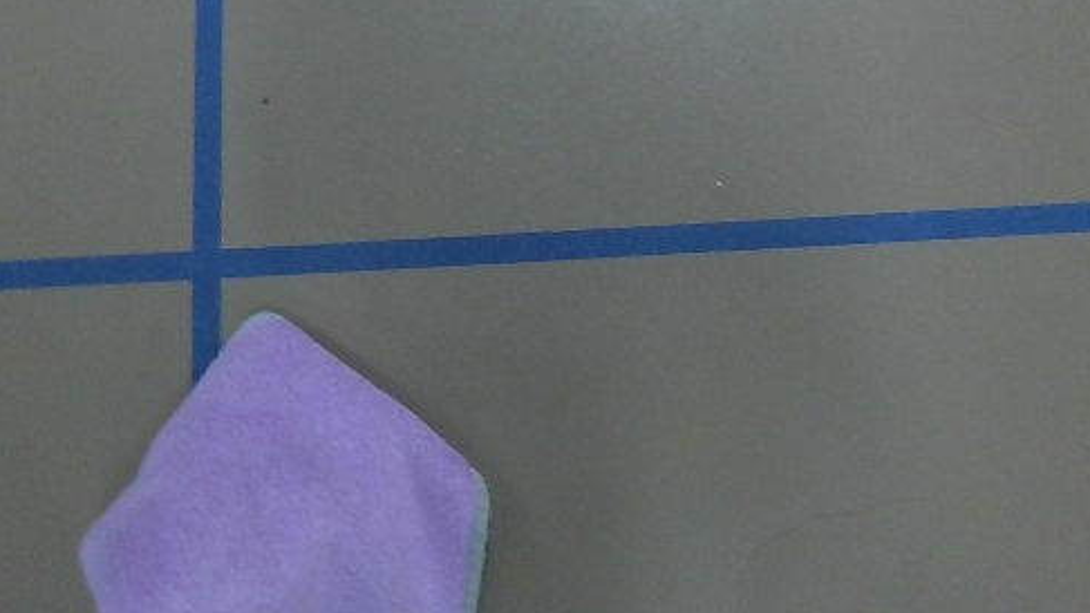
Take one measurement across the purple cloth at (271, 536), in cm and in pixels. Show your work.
Real size ~ 12.0 cm
Edges: (97, 522), (481, 555)
Size in pixels = sqrt((481 - 97)**2 + (555 - 522)**2) = 385 px
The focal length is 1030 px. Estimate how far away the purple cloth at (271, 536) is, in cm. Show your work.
Depth = focal length * real size / size in pixels = 1030 * 12.0 / 385 = 32.1 cm
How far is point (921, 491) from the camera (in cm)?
34.0
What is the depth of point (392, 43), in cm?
37.0
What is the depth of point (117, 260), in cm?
36.2
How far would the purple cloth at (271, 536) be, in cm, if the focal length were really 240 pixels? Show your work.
Depth = focal length * real size / size in pixels = 240 * 12.0 / 385 = 7.5 cm
